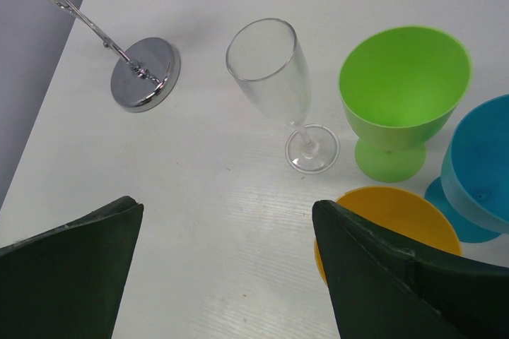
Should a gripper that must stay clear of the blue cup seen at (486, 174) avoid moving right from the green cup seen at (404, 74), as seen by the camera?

yes

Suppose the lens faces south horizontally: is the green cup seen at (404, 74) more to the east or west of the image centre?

west

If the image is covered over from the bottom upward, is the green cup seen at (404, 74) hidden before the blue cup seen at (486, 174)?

no

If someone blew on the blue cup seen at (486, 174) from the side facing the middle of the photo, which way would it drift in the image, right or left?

right

